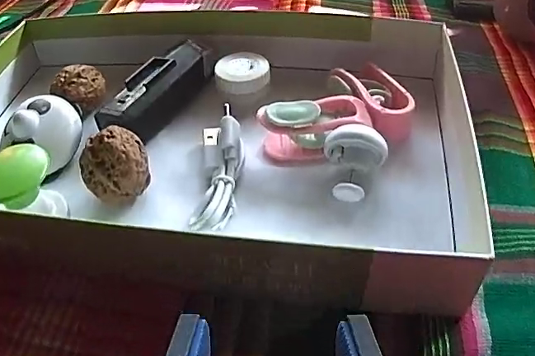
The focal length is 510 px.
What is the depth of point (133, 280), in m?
0.178
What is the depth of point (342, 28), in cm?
24.7
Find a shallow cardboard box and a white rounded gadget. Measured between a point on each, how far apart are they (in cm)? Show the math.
Shallow cardboard box: at (328, 255), depth ≈ 14.9 cm
White rounded gadget: at (355, 147), depth ≈ 19.8 cm
Gap across the image ≈ 4.1 cm
Depth gap = 19.8 − 14.9 = 4.9 cm
Total distance = √(gap across the image² + depth gap²) = √(4.1² + 4.9²) = 6.4 cm
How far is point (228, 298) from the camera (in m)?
0.176
